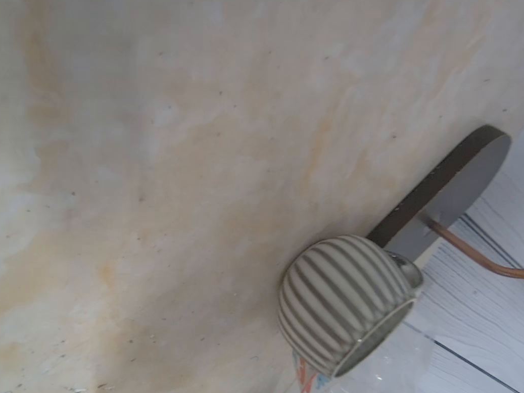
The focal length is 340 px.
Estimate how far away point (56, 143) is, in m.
0.115
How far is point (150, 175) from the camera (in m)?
0.145
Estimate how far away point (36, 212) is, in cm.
12.6
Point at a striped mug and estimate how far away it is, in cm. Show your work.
Pixel: (351, 287)
Endpoints: (293, 349), (384, 251)
Apparent span = √((384 − 293)² + (349 − 251)²) = 134 px
True span ≈ 9.6 cm
Depth = focal length × true span ÷ apparent span = 340 × 9.6 ÷ 134 = 24.4 cm
